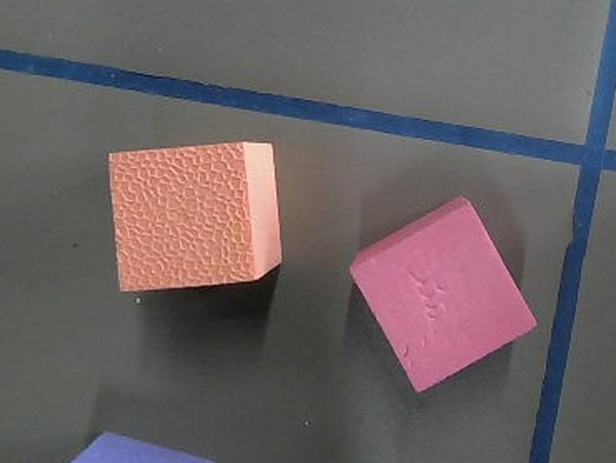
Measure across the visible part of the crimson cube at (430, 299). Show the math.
True span ≈ 5.9 cm
Endpoints: (382, 327), (502, 259)
Apparent span = √((502 − 382)² + (327 − 259)²) = 138 px
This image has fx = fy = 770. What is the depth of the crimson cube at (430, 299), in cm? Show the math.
Depth = focal length × true span / apparent span = 770 × 5.9 / 138 = 32.9 cm
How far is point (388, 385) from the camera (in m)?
0.391
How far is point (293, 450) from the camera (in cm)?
39.3
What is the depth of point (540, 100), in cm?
38.5
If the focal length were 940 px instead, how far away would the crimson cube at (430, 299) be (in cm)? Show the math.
Depth = focal length × true span / apparent span = 940 × 5.9 / 138 = 40.2 cm
